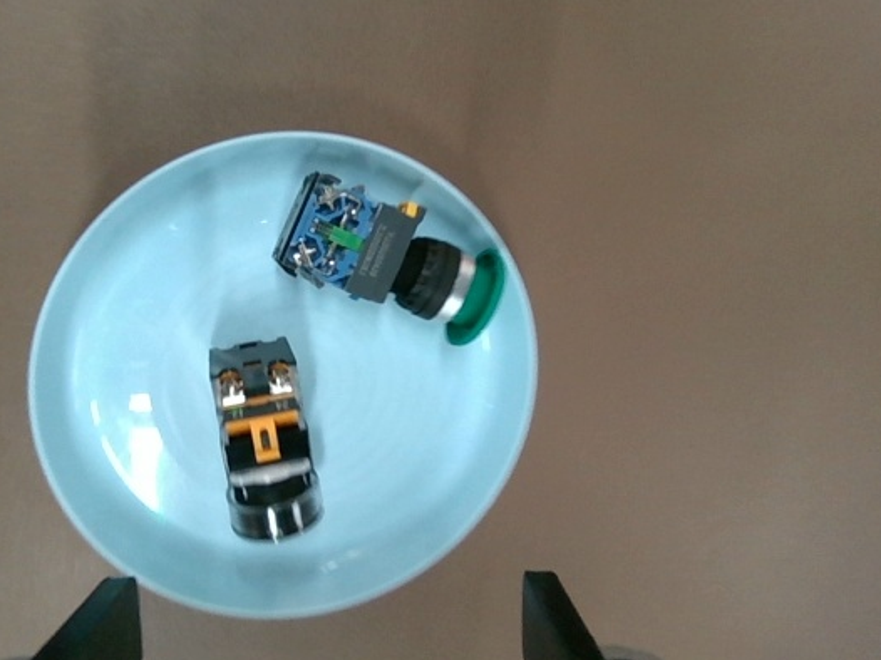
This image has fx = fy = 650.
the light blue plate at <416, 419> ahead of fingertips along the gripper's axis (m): 0.109
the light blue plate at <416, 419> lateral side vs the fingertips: right
